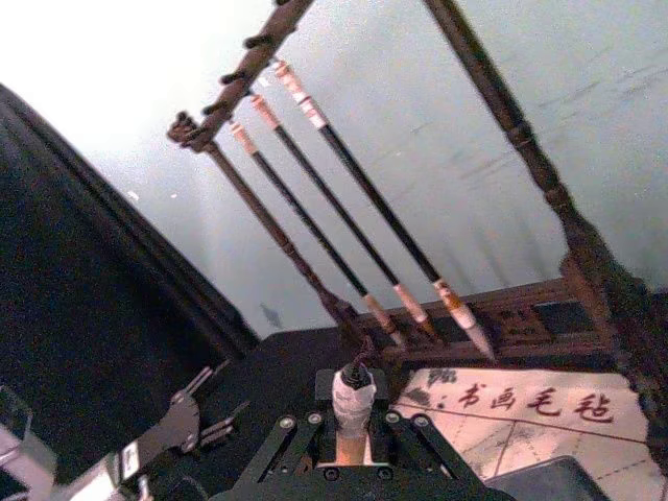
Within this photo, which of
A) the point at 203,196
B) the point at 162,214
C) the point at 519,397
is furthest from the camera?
the point at 162,214

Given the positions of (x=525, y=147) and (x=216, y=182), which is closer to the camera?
(x=525, y=147)

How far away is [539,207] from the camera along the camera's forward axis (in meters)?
0.355

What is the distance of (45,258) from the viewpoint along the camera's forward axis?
0.863 meters

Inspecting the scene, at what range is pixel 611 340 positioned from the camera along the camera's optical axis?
226 millimetres

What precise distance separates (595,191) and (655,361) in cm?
13.7

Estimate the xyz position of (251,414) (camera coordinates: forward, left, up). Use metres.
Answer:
(0.680, 0.133, -0.272)

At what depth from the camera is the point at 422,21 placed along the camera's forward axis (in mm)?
315

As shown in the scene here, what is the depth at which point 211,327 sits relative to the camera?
98.7 centimetres

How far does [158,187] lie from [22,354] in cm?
42.8

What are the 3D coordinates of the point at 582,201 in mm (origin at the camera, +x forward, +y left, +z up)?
(328, -202, 39)

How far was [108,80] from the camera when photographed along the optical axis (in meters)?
0.662

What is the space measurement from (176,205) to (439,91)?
0.621 m

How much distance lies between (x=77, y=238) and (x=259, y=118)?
63.6 centimetres

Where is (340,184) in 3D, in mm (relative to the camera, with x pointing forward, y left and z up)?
(488, -11, 79)

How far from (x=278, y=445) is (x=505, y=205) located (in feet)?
1.057

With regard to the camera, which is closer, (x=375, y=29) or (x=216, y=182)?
(x=375, y=29)

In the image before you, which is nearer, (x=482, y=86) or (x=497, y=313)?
(x=482, y=86)

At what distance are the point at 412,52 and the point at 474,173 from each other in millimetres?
118

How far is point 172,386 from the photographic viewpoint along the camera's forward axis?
0.932m

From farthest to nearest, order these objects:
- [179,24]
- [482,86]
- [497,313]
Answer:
[179,24] > [497,313] > [482,86]

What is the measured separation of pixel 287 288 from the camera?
774 mm

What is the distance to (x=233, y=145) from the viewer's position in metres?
0.568
